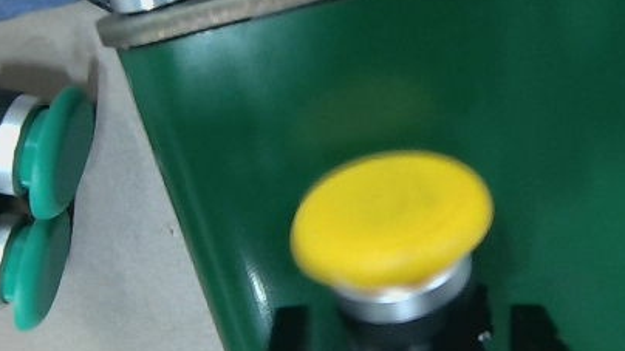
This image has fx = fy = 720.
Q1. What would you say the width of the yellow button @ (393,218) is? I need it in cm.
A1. 4.1 centimeters

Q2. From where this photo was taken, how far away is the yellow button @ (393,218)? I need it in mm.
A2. 146 millimeters

